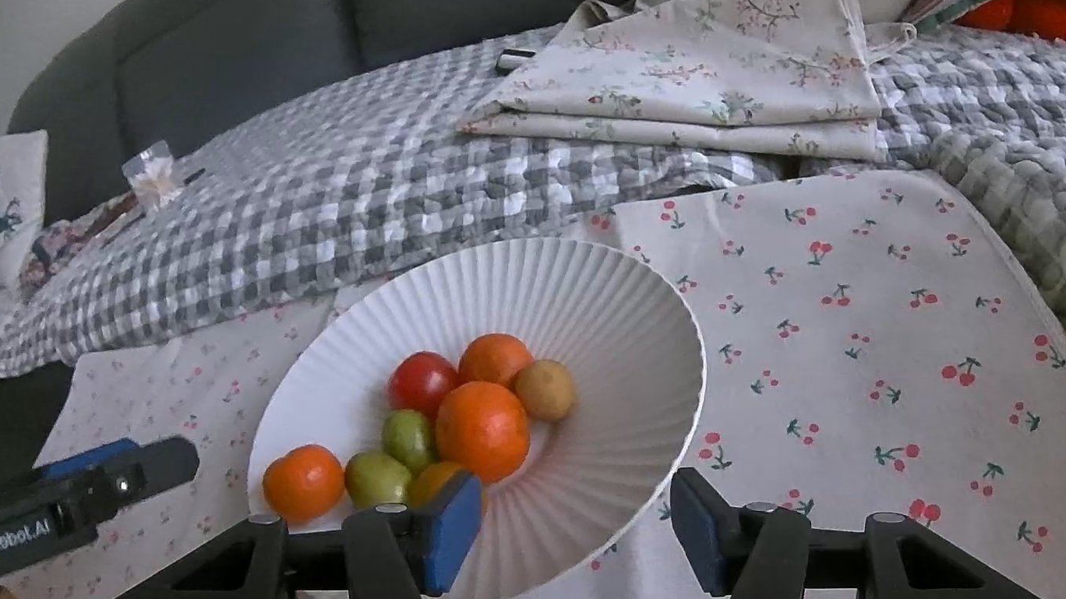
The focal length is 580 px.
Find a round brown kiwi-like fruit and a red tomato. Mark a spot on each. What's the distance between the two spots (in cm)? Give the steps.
Round brown kiwi-like fruit: at (543, 385), depth ≈ 24.1 cm
Red tomato: at (421, 378), depth ≈ 25.7 cm
Difference across the image ≈ 5.6 cm
Depth difference = 25.7 - 24.1 = 1.6 cm
Total distance = √(difference across the image² + depth difference²) = √(5.6² + 1.6²) = 5.8 cm
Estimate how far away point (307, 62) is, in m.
0.789
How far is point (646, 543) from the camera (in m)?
0.208
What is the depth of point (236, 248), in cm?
42.2
